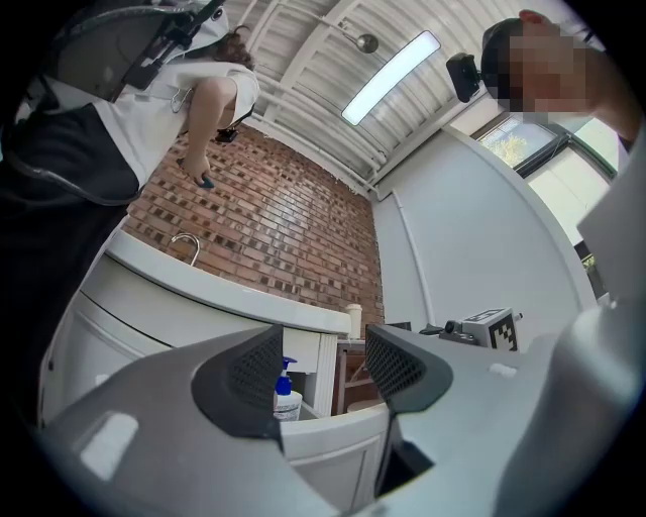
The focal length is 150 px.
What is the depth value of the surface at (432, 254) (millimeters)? 1187 millimeters
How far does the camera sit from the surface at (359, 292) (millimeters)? 1217 millimeters
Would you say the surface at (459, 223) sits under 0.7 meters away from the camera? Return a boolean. false
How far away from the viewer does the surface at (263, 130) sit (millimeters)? 1309 millimeters
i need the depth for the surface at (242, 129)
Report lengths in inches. 45.0 inches
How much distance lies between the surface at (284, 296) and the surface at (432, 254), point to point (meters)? 1.263 meters
